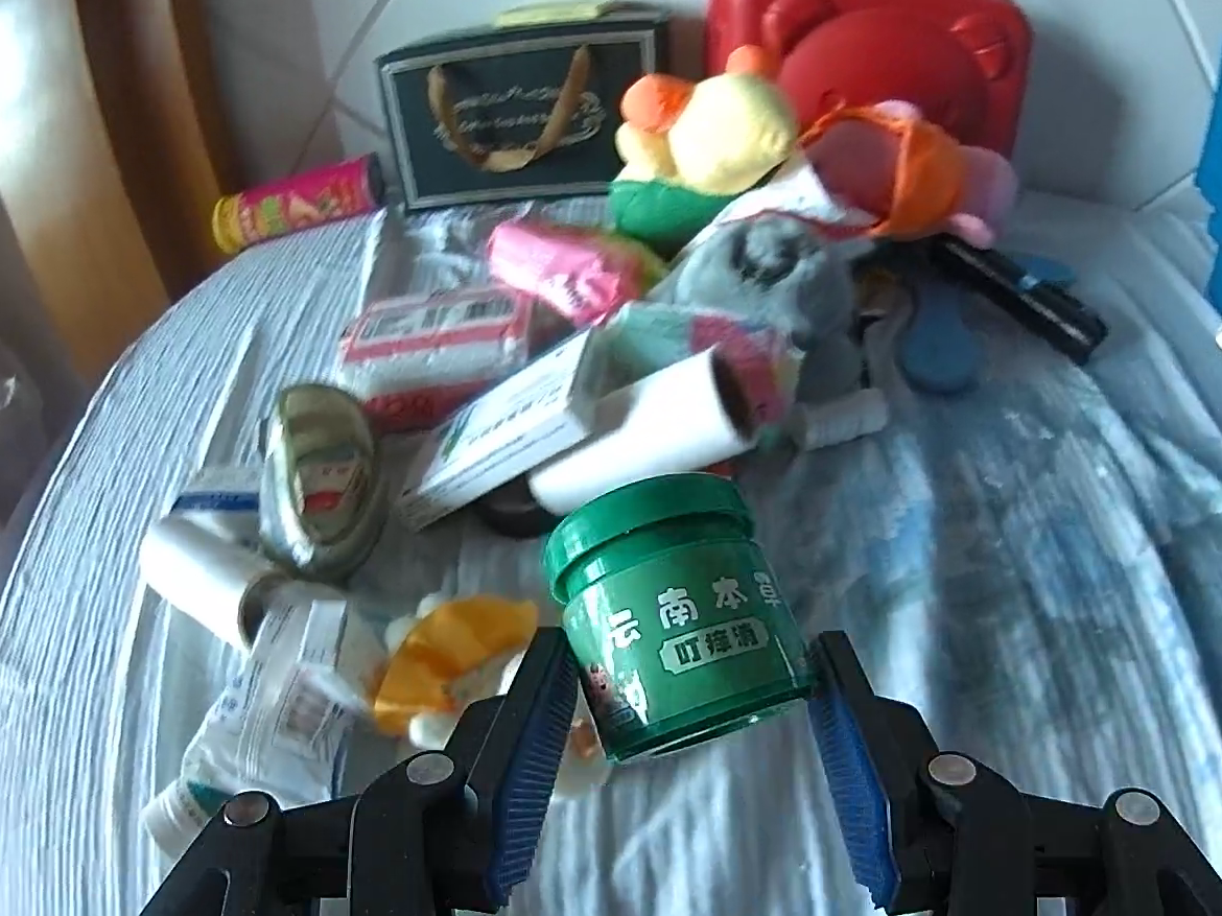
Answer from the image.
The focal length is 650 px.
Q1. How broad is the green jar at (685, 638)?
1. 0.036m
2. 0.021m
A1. 1

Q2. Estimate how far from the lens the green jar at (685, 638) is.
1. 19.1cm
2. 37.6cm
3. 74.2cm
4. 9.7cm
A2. 4

